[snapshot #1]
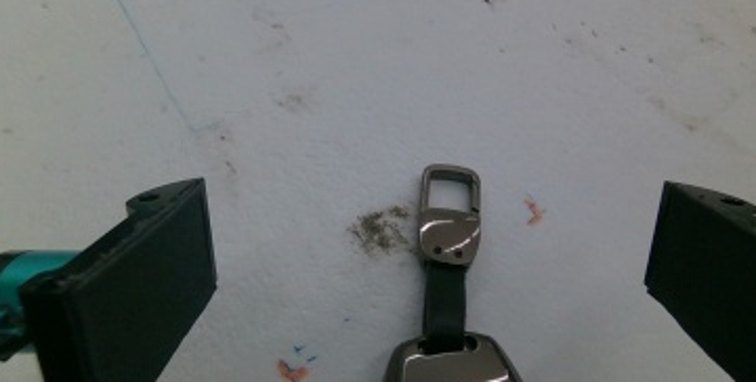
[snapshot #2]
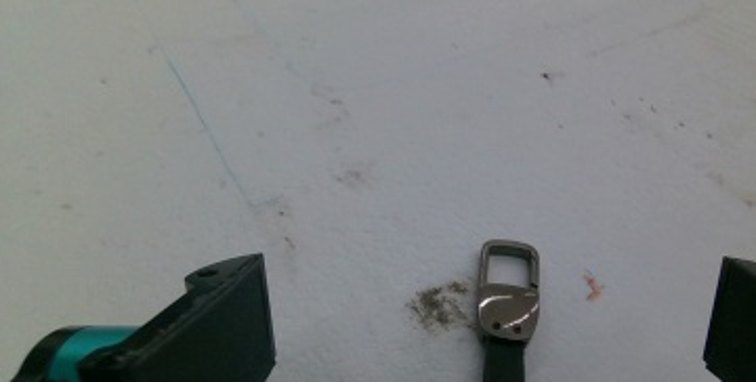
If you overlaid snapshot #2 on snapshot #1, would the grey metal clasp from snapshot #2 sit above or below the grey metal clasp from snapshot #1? below
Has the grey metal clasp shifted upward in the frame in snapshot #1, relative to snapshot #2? yes
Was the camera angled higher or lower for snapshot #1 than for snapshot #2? lower
